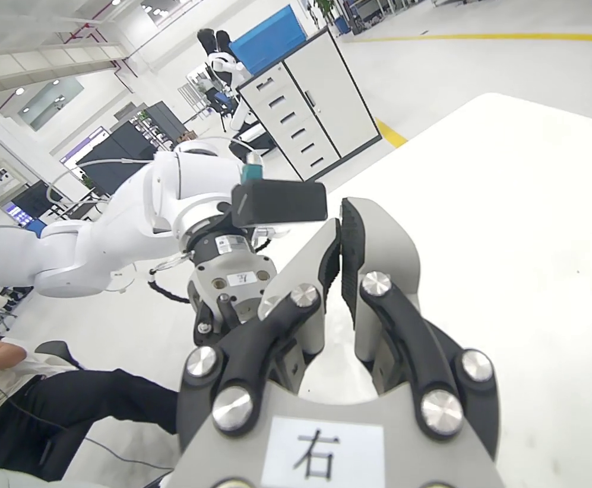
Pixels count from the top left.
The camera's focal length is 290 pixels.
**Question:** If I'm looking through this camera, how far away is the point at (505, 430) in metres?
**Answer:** 0.21 meters

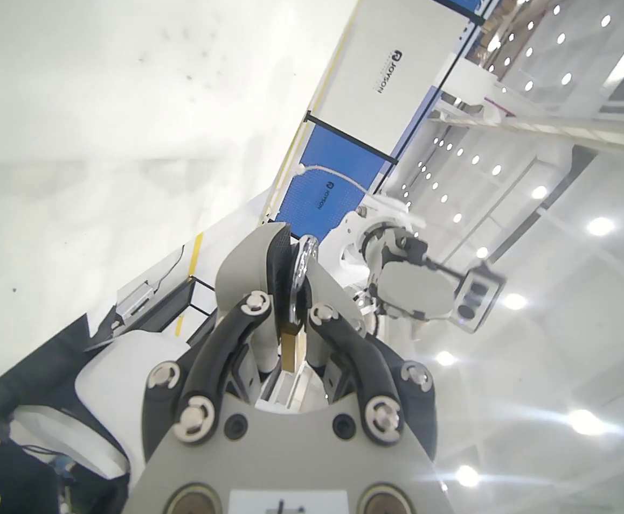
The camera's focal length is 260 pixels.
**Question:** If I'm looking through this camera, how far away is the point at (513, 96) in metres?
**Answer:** 8.14 meters

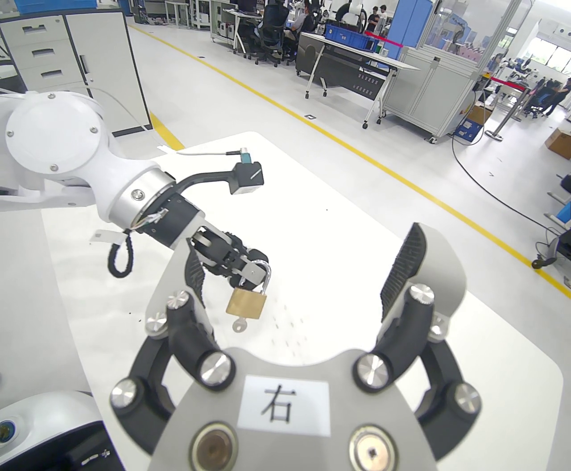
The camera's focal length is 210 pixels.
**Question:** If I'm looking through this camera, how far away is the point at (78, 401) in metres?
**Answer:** 0.49 meters

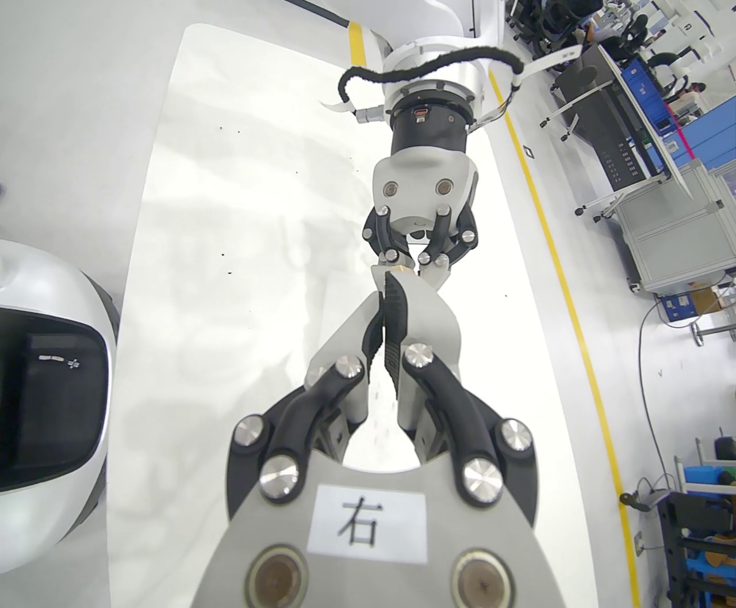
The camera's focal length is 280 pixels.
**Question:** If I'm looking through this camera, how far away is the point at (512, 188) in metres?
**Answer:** 2.01 meters

